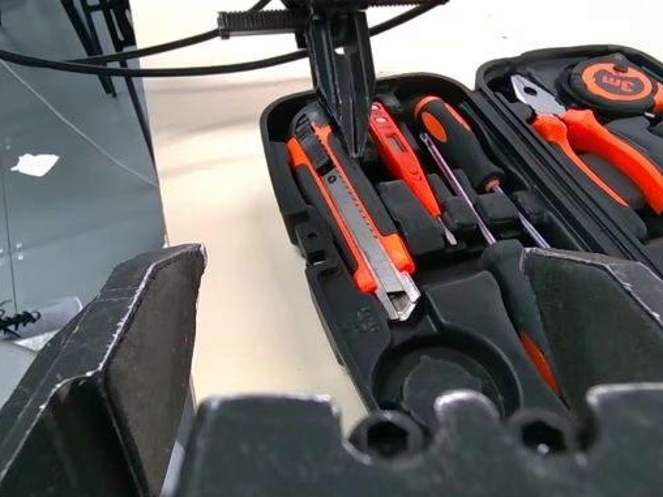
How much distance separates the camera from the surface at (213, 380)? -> 23.2cm
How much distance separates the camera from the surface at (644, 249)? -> 24.7cm
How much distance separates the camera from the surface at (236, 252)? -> 28.0cm
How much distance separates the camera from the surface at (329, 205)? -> 27.3cm
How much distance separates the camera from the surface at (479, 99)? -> 32.7cm
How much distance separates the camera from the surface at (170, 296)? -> 8.1cm
